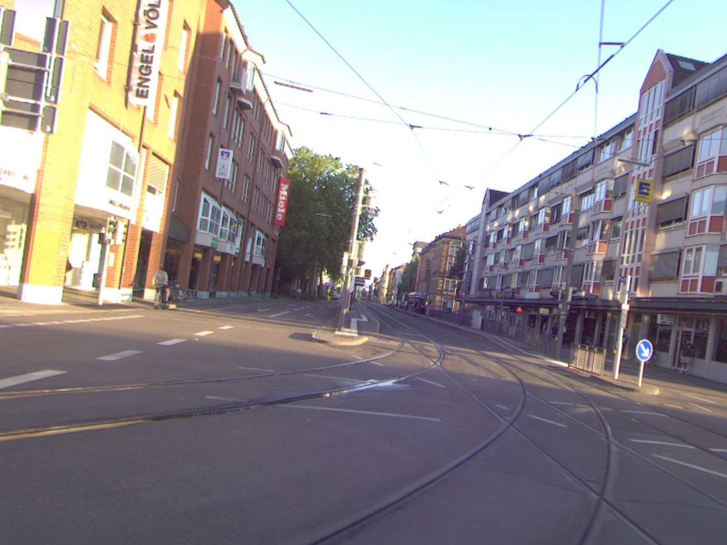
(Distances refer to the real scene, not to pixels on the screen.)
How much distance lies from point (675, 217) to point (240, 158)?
101 ft

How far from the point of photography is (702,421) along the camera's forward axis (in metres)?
10.8

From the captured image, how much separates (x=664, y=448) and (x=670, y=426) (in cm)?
238

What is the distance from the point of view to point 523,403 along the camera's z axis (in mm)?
10281

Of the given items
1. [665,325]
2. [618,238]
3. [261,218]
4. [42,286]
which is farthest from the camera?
[261,218]

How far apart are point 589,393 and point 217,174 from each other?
2968cm

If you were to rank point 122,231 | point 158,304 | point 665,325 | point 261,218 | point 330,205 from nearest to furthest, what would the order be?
point 122,231 < point 158,304 < point 665,325 < point 261,218 < point 330,205

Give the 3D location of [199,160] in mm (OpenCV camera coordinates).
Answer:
(-9340, -6169, 34773)

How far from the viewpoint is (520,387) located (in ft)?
41.7

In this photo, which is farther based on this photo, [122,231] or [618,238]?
[618,238]

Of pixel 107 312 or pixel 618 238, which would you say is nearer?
pixel 107 312

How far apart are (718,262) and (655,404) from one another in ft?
57.4

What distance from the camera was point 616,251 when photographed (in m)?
38.2

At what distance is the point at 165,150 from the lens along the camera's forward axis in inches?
1119

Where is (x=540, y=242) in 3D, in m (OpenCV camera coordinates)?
(17.51, -2.85, 54.20)

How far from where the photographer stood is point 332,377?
10.5 metres

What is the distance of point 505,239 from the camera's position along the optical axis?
67.6m

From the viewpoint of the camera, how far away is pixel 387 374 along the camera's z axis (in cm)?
1182

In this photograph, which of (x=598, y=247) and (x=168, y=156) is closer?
(x=168, y=156)

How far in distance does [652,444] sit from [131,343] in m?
9.91

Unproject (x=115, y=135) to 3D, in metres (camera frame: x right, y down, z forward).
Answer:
(-9.01, -4.81, 22.65)

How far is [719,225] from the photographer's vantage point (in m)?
26.9

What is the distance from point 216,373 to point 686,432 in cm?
810
